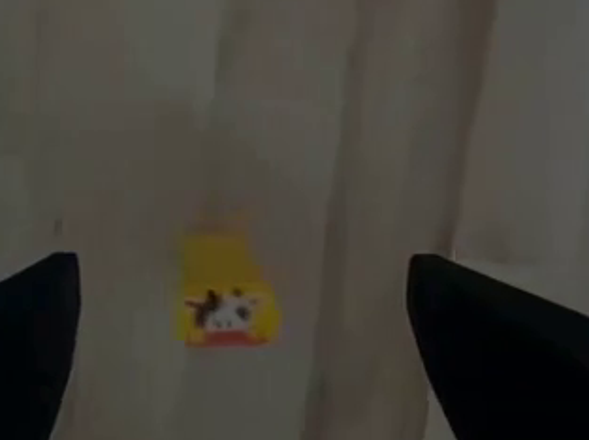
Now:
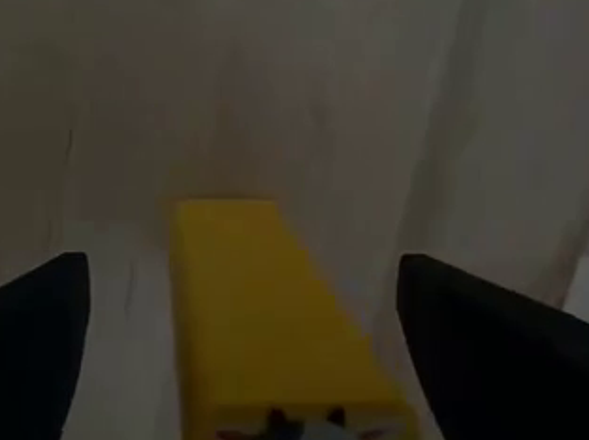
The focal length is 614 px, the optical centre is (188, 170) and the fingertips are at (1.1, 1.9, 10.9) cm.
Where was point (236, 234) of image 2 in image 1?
[208, 245]
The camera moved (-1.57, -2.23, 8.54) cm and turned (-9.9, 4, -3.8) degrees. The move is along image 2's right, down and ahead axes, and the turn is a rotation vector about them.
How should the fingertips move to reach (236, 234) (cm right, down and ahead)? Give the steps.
In image 1: (208, 245)
Lens distortion: small
Corrected for the turn = (208, 245) rotated by (9.9, -4, 3.8) degrees = (164, 138)
Parallax in y = 138 - 234 = -96 px
Pixels from centre = 138 - 170 = -32 px
Depth = (focal length · move down - pixels from centre · move ahead) / parallax = (614 · (-2.23) - (-32) · 8.54) / (-96) = (-1369.22 - (-273.28)) / (-96) = -1095.94 / (-96) = 11.4 cm
Right of the camera = (x - centre x) · depth / focal length = (236 - 188) · 11.4 / 614 = 0.9 cm
Down from the camera = (y - centre y) · depth / focal length = (234 - 170) · 11.4 / 614 = 1.2 cm
Offset = (right, down, depth) - fingertips = (0.9, 1.2, 11.4) - (1.1, 1.9, 10.9) = (-0.2, -0.7, 0.5) cm
Between the fingers? maybe
